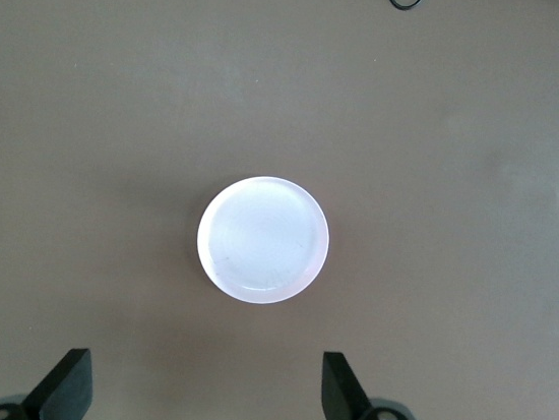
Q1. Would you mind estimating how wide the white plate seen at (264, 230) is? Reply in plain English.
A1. The white plate seen at (264, 230) measures 185 mm across.

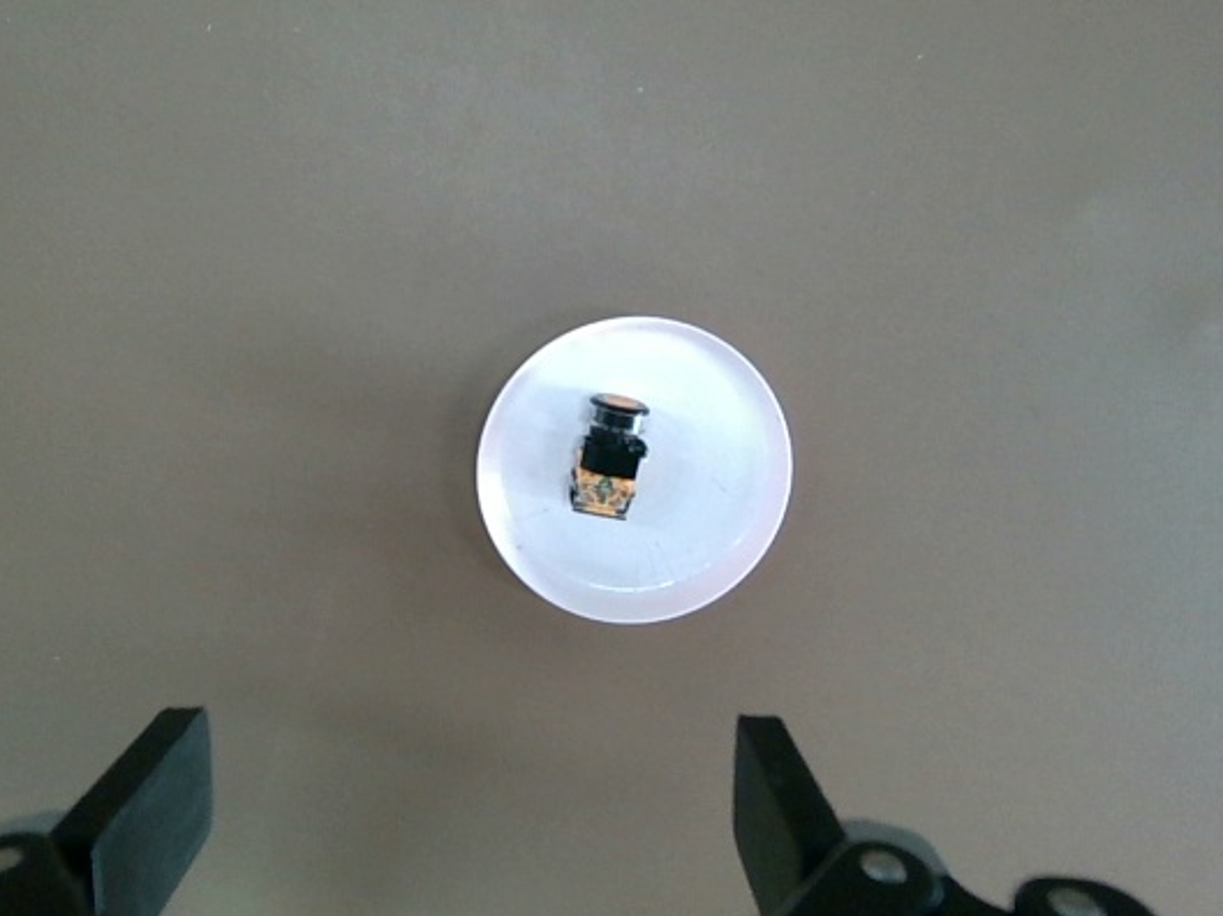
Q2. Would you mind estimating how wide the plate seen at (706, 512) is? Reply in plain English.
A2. The plate seen at (706, 512) measures 186 mm across.

